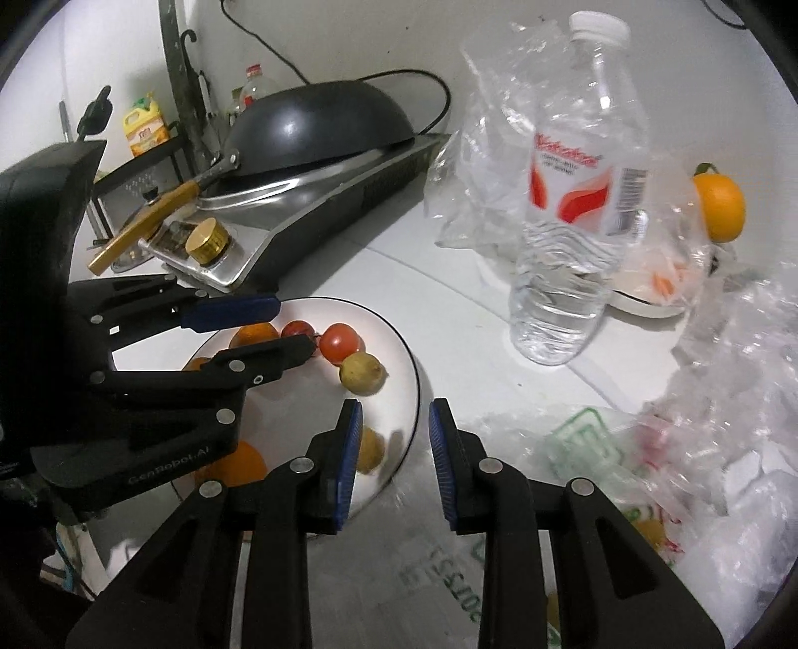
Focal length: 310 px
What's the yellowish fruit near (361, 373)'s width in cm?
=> 2.8
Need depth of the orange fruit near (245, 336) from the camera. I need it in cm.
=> 19.5
